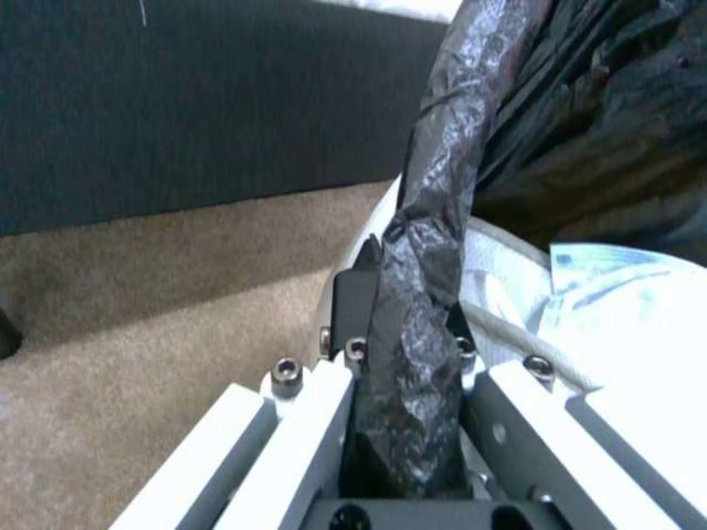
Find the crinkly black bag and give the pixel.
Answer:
(434,221)

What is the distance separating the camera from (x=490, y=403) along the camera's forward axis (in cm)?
8.2

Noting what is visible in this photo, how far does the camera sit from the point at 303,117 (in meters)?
0.279

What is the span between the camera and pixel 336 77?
0.879ft

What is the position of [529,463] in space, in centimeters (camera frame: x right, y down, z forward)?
(3.5, 3.0, 7.0)

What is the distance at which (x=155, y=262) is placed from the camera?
17.88 inches

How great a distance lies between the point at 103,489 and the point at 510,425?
0.416 metres

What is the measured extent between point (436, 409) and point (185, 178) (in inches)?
9.56

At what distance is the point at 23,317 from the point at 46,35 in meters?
0.315

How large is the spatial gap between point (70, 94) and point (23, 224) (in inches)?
3.46

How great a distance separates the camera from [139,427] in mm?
381

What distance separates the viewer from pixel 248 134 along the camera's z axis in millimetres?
265

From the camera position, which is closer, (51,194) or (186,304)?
(51,194)

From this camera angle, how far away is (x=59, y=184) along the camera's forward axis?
0.728ft

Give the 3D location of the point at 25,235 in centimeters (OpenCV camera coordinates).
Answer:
(-37.0, -2.0, 40.6)

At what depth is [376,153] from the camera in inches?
14.22

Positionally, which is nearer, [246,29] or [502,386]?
[502,386]

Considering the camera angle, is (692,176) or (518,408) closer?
(518,408)
